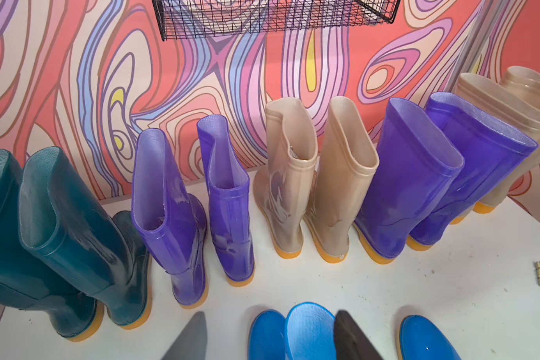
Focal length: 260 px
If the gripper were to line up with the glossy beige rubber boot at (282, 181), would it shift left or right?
Looks like right.
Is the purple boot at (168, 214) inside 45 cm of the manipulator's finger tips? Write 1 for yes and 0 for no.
1
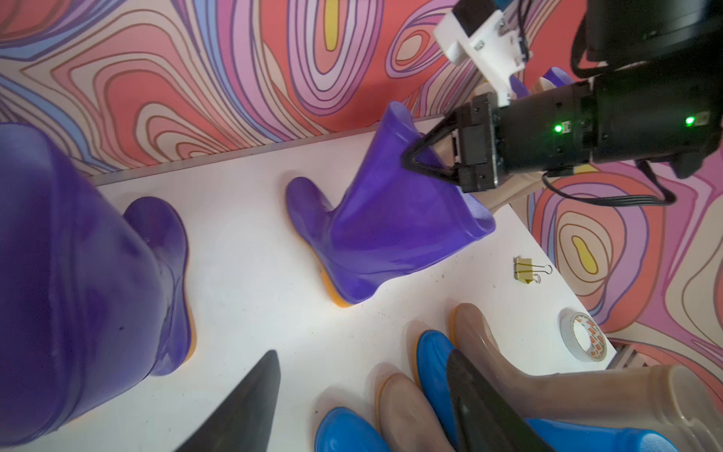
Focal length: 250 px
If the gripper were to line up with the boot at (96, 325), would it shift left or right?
Looks like left.
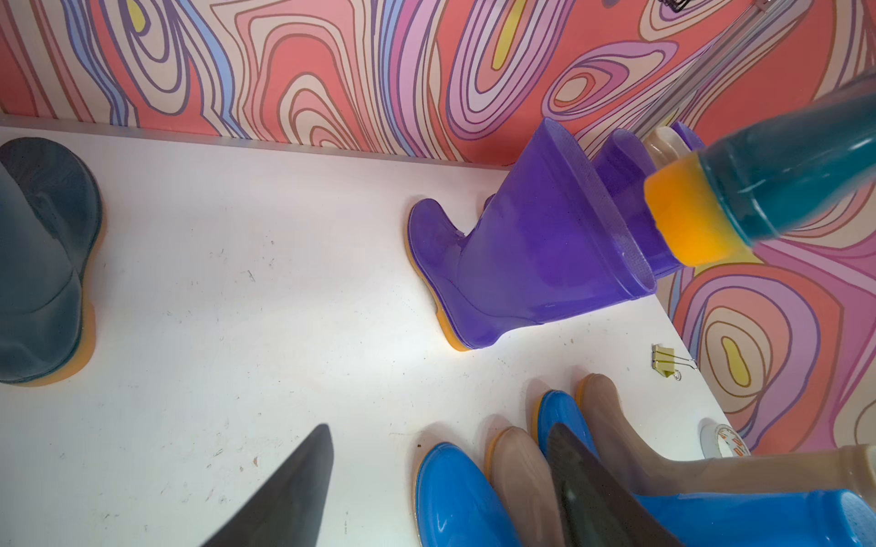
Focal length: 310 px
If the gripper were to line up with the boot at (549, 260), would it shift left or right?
Looks like right.
